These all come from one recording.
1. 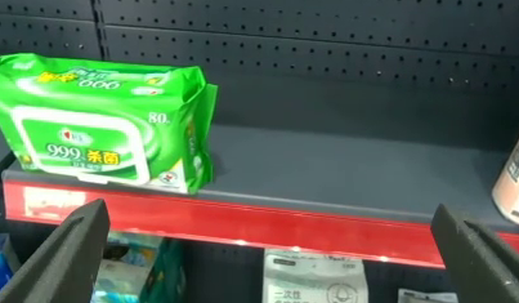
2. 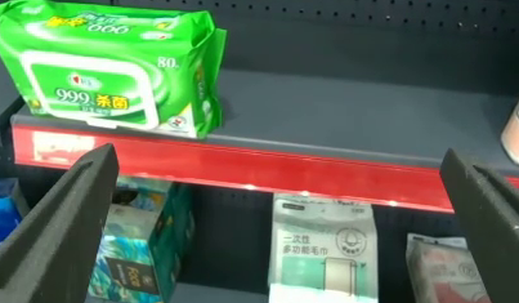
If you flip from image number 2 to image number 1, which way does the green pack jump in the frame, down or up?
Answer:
down
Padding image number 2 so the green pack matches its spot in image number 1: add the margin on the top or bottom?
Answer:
top
